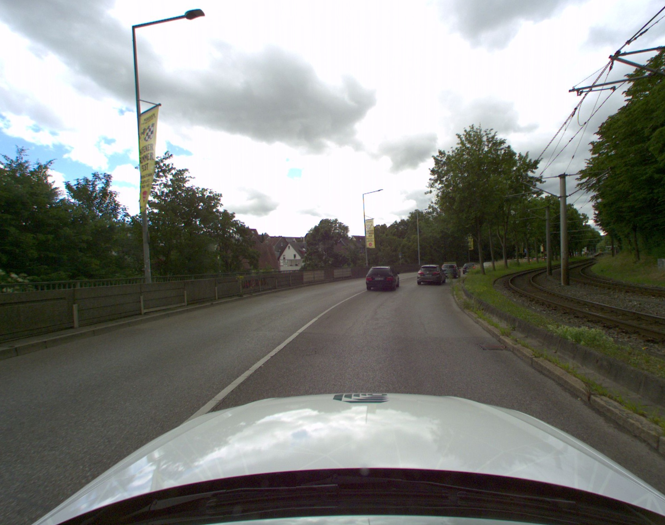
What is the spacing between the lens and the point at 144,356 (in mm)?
6052

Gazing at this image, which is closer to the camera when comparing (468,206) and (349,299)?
(349,299)

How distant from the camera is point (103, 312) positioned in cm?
871

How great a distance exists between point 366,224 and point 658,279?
28608 mm

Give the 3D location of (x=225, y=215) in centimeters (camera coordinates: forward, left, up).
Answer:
(2469, 763, 337)

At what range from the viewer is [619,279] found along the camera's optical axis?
2172cm

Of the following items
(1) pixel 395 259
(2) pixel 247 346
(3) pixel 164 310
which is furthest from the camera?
(1) pixel 395 259

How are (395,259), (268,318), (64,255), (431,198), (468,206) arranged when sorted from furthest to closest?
(395,259), (431,198), (468,206), (64,255), (268,318)

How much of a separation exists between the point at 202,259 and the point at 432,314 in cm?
1661

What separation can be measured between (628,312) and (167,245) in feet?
75.1

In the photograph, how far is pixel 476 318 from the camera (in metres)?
8.80

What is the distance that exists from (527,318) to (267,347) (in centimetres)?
585

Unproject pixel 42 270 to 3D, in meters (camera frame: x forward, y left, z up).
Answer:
(12.71, 10.38, -0.31)

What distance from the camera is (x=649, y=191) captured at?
21204 mm

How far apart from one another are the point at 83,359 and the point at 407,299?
11.9 meters

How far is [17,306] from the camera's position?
6.75 metres

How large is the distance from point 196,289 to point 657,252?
1433 inches

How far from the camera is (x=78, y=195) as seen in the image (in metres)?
19.2

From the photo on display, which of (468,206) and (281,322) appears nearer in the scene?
(281,322)

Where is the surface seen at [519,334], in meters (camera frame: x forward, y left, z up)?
(6.47, -3.86, -1.46)

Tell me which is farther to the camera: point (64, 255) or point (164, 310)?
point (64, 255)

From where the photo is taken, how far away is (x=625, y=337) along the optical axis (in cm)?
555

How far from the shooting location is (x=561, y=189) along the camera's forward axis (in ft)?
63.7
